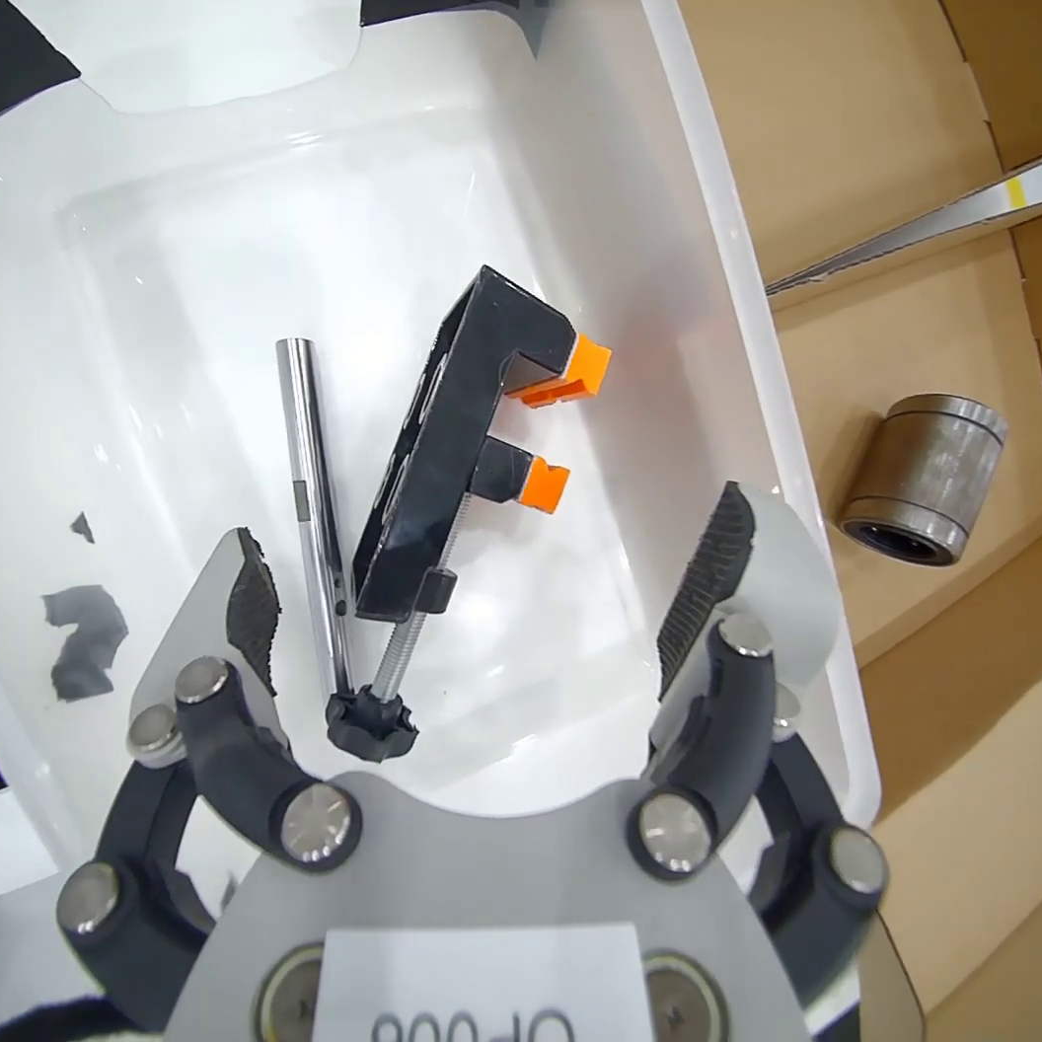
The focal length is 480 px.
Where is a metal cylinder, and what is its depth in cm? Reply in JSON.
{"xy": [916, 497], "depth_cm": 20.7}
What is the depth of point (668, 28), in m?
0.106
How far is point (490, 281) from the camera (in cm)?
13.4
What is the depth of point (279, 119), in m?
0.177
